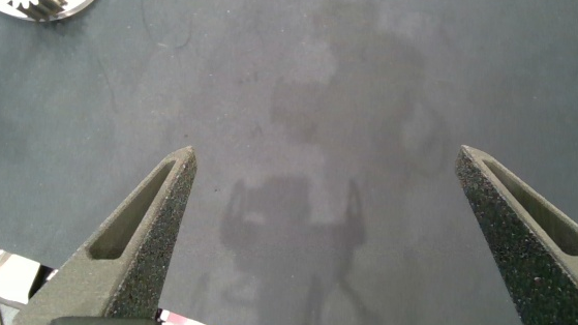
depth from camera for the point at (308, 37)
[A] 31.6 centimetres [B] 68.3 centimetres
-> A
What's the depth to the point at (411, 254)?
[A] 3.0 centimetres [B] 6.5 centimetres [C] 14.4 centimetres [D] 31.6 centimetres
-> D
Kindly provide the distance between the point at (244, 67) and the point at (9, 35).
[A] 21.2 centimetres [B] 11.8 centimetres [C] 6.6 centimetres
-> A
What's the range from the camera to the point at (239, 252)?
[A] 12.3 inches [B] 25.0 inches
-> A
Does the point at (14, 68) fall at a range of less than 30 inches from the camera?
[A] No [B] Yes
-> B
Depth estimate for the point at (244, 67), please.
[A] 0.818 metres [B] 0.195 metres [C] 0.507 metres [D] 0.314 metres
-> D
